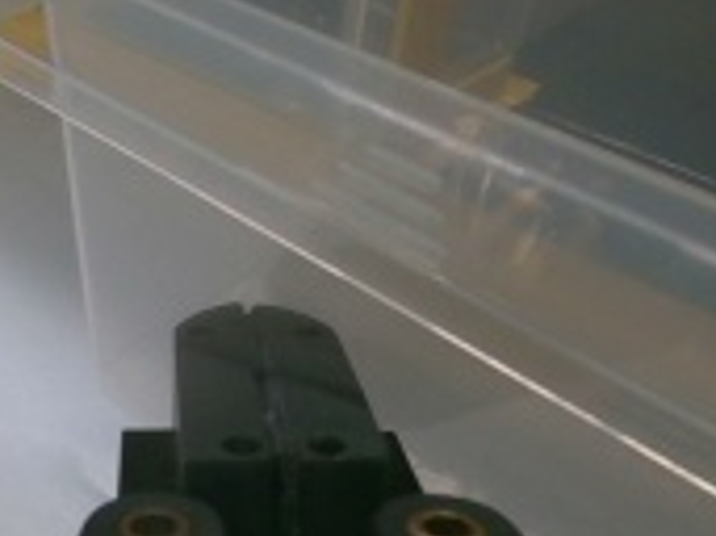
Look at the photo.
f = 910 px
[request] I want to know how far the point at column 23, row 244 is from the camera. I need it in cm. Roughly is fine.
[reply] 21
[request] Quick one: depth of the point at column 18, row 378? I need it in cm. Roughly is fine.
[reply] 18
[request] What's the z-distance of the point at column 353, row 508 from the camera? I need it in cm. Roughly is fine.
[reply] 8
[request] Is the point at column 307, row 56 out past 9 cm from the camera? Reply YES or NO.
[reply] NO
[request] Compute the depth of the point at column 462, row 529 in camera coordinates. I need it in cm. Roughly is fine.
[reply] 7
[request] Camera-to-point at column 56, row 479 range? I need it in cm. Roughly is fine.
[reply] 16
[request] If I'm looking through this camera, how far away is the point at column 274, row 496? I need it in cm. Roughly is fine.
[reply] 8
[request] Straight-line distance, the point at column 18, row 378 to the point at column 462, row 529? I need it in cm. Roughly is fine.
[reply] 13
